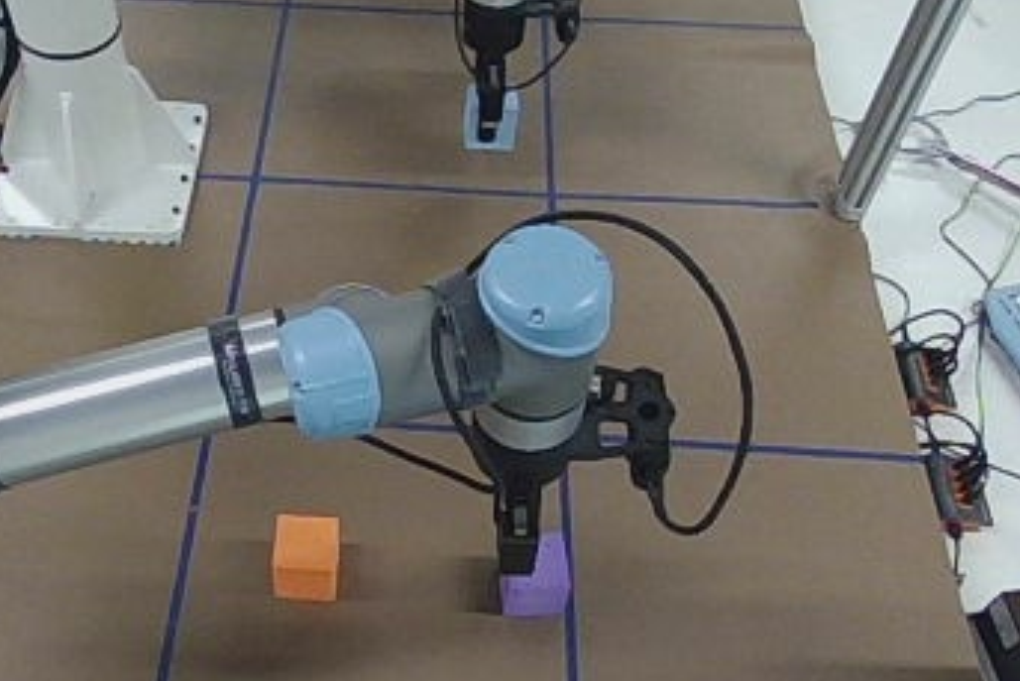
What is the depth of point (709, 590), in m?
1.121
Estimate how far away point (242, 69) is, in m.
1.613
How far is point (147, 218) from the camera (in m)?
1.407
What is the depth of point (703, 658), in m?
1.080
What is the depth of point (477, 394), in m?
0.644
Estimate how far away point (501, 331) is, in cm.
62.3
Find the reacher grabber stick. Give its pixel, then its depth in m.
(926, 138), 1.680 m
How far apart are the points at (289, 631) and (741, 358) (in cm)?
63.6
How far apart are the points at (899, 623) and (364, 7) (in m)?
1.178
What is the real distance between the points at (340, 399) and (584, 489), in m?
0.625
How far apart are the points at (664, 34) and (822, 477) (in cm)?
80.7
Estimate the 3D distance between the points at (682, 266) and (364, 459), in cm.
50.4
